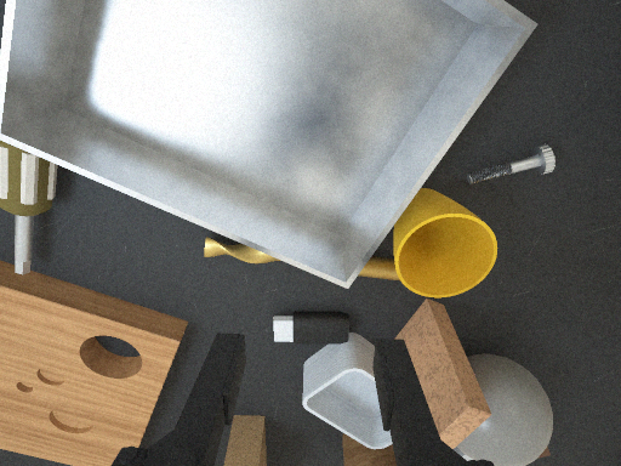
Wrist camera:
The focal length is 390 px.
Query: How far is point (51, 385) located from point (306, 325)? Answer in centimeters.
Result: 18.1
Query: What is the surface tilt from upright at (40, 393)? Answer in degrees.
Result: 90
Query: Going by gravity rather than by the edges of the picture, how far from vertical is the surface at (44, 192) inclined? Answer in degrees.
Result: 23
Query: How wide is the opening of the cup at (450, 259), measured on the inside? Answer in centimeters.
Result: 4.2
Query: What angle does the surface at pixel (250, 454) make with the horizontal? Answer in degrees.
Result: 90
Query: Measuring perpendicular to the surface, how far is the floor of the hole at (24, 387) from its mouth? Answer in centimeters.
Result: 0.4
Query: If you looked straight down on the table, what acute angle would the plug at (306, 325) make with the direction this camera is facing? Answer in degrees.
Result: 90
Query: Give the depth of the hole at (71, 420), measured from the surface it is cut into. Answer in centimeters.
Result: 0.4
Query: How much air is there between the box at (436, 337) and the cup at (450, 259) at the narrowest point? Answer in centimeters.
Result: 4.0
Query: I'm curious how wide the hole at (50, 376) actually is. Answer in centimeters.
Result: 1.8
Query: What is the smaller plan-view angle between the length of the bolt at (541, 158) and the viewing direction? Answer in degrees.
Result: 73
